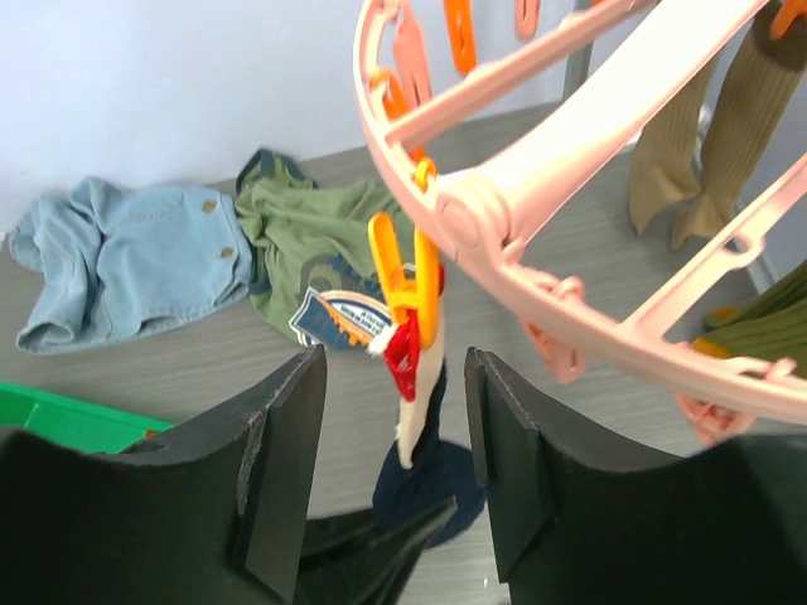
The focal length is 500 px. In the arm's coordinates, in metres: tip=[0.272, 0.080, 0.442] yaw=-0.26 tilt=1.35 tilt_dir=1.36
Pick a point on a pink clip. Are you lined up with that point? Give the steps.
Pink clip: pixel (575, 362)
Going straight down, the gripper lands at: (460, 449)
Gap right in the image ≈ 0.054 m
Gap up in the image ≈ 0.005 m
Image right, in the arm's axes = (cos(yaw), sin(yaw)) = (cos(-0.26), sin(-0.26)) = (0.966, -0.257)
Image up, in the arm's axes = (-sin(yaw), cos(yaw)) = (0.257, 0.966)
Move = gap right * image right + gap up * image up = 0.054 * (0.966, -0.257) + 0.005 * (0.257, 0.966) = (0.053, -0.009) m
New position = tip + move = (0.272, 0.080) + (0.053, -0.009) = (0.325, 0.071) m
Length of the move = sqrt(0.053^2 + (-0.009)^2) = 0.054 m
Lined up (within 0.02 m)? 0.054 >= 0.02, so no
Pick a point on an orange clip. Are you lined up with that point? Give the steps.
Orange clip: pixel (463, 57)
Going straight down, the gripper lands at: (460, 449)
Gap right in the image ≈ 0.022 m
Gap up in the image ≈ 0.249 m
Image right, in the arm's axes = (cos(yaw), sin(yaw)) = (cos(-0.26), sin(-0.26)) = (0.966, -0.257)
Image up, in the arm's axes = (-sin(yaw), cos(yaw)) = (0.257, 0.966)
Move = gap right * image right + gap up * image up = 0.022 * (0.966, -0.257) + 0.249 * (0.257, 0.966) = (0.085, 0.235) m
New position = tip + move = (0.272, 0.080) + (0.085, 0.235) = (0.357, 0.315) m
Length of the move = sqrt(0.085^2 + 0.235^2) = 0.250 m
Lined up (within 0.02 m)? 0.250 >= 0.02, so no
